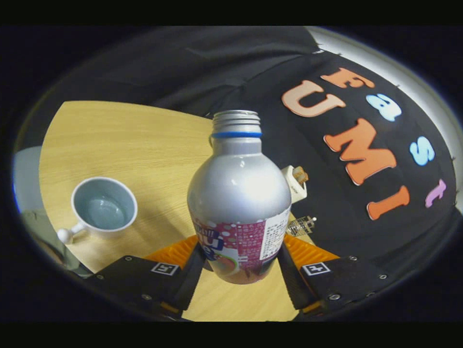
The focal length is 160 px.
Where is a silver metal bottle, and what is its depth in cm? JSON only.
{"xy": [238, 193], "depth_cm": 8.0}
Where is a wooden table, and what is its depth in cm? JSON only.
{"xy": [137, 145], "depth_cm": 31.8}
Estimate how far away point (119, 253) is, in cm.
15.6
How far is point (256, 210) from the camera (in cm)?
8.0
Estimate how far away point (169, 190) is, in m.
0.331
